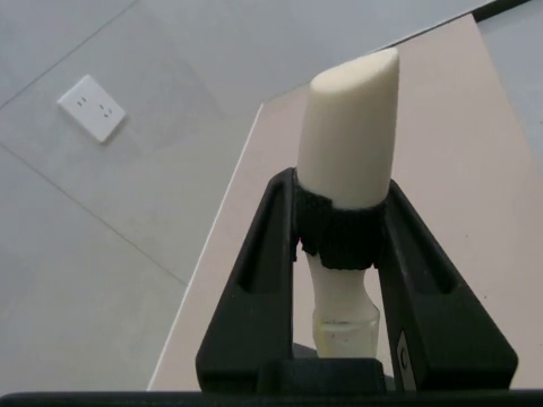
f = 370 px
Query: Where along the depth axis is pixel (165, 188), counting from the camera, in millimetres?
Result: 749 millimetres.
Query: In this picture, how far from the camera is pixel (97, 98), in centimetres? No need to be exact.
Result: 68 centimetres.
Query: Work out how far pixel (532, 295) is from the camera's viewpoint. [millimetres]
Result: 357 millimetres.
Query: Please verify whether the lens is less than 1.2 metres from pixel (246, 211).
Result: Yes.
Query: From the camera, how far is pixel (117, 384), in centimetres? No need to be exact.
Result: 54 centimetres.
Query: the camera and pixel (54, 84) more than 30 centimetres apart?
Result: Yes.
